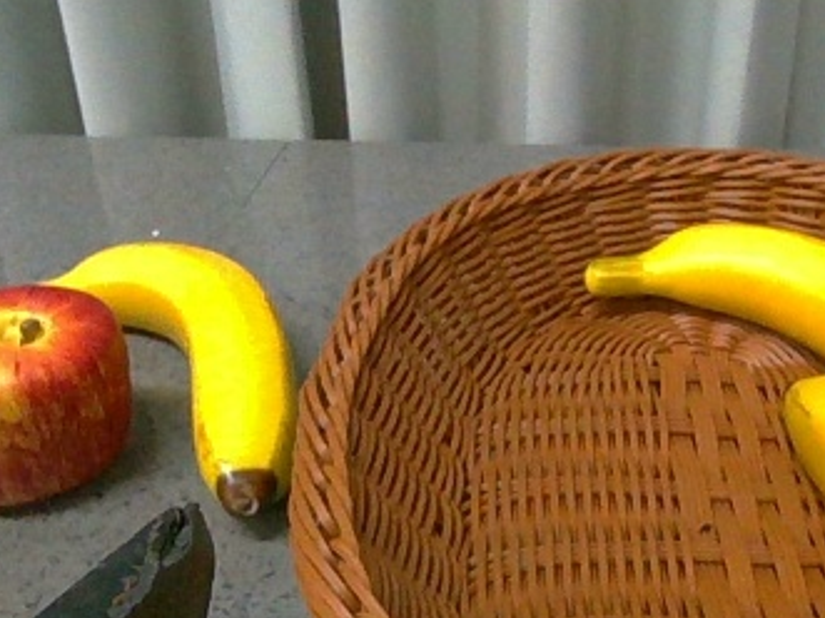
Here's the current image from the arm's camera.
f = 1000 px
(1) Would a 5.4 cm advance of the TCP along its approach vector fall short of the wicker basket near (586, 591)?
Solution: Yes
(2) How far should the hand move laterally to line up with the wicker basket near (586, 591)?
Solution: Roughly 1.6 cm to the right.
